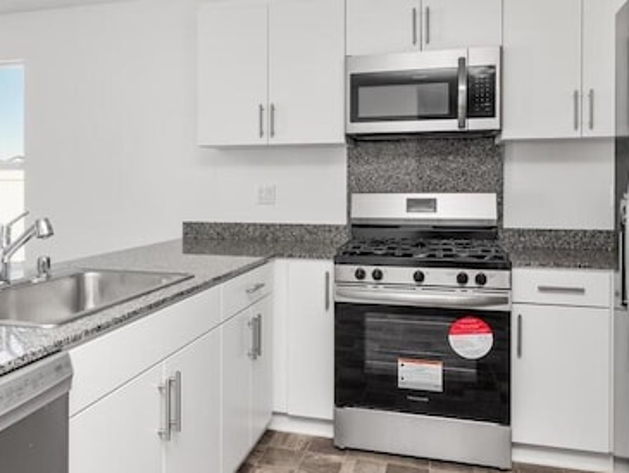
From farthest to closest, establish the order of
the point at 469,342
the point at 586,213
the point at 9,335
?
1. the point at 586,213
2. the point at 469,342
3. the point at 9,335

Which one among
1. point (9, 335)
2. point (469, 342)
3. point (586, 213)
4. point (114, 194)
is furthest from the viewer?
point (114, 194)

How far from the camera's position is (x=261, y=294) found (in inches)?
106

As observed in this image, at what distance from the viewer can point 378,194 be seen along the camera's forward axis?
129 inches

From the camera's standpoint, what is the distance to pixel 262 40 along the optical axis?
118 inches

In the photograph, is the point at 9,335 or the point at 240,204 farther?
the point at 240,204

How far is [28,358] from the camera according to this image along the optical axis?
1129 mm

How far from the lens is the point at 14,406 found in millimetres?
1070

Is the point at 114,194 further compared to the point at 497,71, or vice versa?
the point at 114,194

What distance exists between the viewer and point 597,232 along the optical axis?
311cm

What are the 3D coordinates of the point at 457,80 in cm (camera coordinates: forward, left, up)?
(277, -65, 72)

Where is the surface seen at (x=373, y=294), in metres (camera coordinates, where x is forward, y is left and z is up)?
(2.67, -0.25, -0.25)

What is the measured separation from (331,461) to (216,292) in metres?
1.04

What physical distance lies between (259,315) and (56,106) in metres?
2.17

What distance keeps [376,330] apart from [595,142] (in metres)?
1.48

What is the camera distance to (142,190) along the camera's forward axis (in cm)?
363

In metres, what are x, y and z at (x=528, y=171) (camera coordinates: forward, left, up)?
(3.15, -1.09, 0.34)

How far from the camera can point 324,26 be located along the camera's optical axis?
2.94 metres

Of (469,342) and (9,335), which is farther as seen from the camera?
(469,342)

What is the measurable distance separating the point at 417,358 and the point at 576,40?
158cm

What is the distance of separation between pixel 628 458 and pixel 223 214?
7.77 feet

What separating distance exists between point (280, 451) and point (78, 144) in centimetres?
229

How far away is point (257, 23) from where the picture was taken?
3.00m
